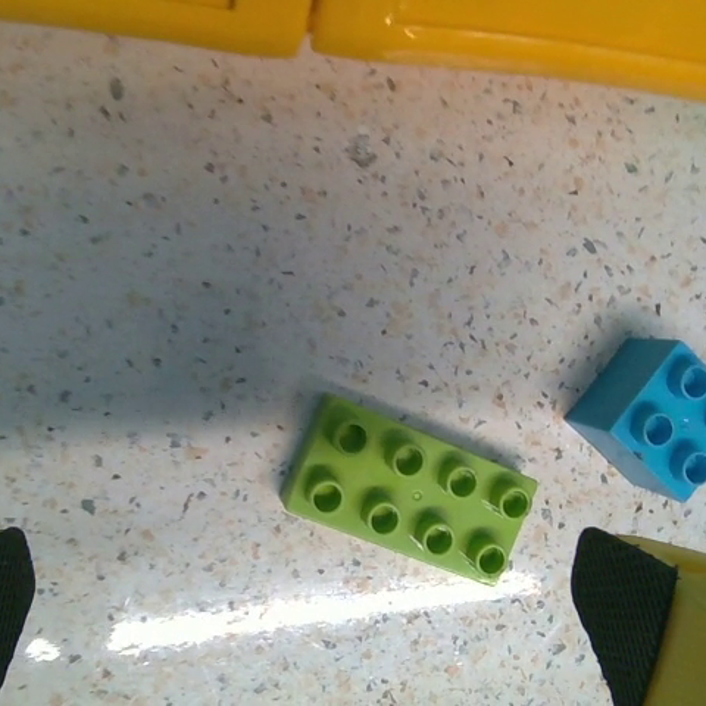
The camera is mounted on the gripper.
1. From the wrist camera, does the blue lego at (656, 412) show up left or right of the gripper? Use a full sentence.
Relative to the gripper, the blue lego at (656, 412) is on the right.
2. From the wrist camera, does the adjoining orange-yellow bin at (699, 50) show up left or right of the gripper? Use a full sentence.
Relative to the gripper, the adjoining orange-yellow bin at (699, 50) is on the right.
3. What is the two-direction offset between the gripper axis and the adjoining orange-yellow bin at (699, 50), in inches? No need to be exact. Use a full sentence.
The in-plane displacement from the gripper axis to the adjoining orange-yellow bin at (699, 50) amounts to 4 inches right and 3 inches up.
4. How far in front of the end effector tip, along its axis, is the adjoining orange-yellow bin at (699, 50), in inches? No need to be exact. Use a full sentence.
The axial distance from the jaws to the adjoining orange-yellow bin at (699, 50) is 3 inches.
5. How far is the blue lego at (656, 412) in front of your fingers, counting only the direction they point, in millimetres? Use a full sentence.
Only counting the approach direction, the blue lego at (656, 412) is forward of the fingertip plane by 57 millimetres.
